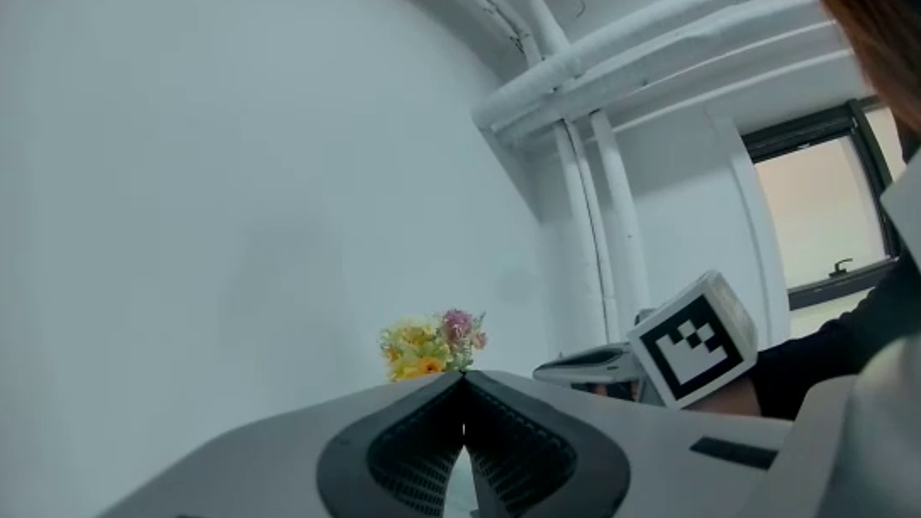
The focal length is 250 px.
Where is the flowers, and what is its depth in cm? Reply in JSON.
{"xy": [435, 345], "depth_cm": 45.3}
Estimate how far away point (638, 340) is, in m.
0.165
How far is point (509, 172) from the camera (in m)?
1.305
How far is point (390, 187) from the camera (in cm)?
75.0
